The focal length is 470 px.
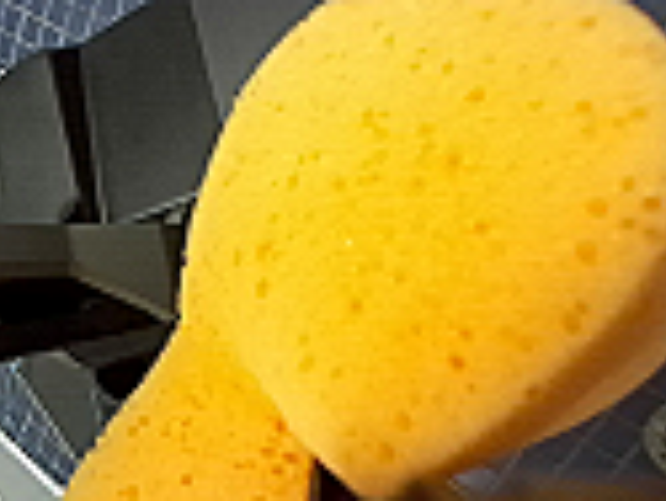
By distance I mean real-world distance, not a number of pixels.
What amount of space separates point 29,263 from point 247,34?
26.4 cm

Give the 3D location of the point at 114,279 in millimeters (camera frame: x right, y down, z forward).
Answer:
(-160, 22, 324)

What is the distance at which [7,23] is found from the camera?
818mm

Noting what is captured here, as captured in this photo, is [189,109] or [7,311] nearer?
[7,311]

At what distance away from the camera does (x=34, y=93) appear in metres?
0.490

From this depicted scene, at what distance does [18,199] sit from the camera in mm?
500

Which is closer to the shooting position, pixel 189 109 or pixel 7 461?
pixel 189 109

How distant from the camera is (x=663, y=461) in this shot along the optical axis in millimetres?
658

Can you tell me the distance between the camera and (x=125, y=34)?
0.503 m

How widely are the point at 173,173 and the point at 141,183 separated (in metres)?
0.044

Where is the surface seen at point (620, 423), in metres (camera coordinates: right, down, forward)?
(0.375, 0.228, 0.658)

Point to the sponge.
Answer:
[439,242]

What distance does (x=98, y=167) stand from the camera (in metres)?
0.500

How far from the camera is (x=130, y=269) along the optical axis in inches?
12.92

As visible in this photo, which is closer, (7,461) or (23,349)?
(23,349)

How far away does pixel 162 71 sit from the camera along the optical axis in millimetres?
477

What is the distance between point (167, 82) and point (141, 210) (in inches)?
5.41

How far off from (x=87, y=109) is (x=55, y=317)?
0.301 m
